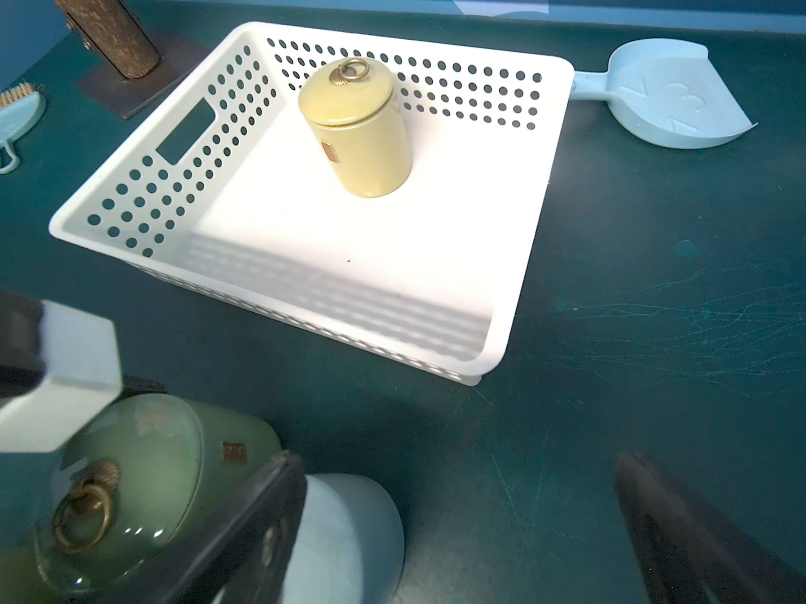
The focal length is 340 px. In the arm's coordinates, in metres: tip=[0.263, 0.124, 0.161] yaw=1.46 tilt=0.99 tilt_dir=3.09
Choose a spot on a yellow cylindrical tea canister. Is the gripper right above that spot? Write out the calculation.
Yellow cylindrical tea canister: pixel (357, 131)
Where the gripper would land: (472, 491)
Error right in the image: about -0.087 m
Error up in the image: about 0.235 m
Image right, in the arm's axes = (cos(yaw), sin(yaw)) = (cos(1.46), sin(1.46)) = (0.111, 0.994)
Image up, in the arm's axes = (-sin(yaw), cos(yaw)) = (-0.994, 0.111)
Move = error right * image right + error up * image up = -0.087 * (0.111, 0.994) + 0.235 * (-0.994, 0.111) = (-0.243, -0.060) m
New position = tip + move = (0.263, 0.124) + (-0.243, -0.060) = (0.020, 0.064) m
Distance to move = sqrt((-0.243)^2 + (-0.060)^2) = 0.250 m
Lined up (within 0.02 m)? 0.250 >= 0.02, so no
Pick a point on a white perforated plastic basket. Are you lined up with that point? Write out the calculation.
White perforated plastic basket: pixel (180, 172)
Where the gripper would land: (472, 491)
Error right in the image: about -0.266 m
Error up in the image: about 0.237 m
Image right, in the arm's axes = (cos(yaw), sin(yaw)) = (cos(1.46), sin(1.46)) = (0.111, 0.994)
Image up, in the arm's axes = (-sin(yaw), cos(yaw)) = (-0.994, 0.111)
Move = error right * image right + error up * image up = -0.266 * (0.111, 0.994) + 0.237 * (-0.994, 0.111) = (-0.265, -0.238) m
New position = tip + move = (0.263, 0.124) + (-0.265, -0.238) = (-0.002, -0.114) m
Distance to move = sqrt((-0.265)^2 + (-0.238)^2) = 0.356 m
Lined up (within 0.02 m)? 0.356 >= 0.02, so no
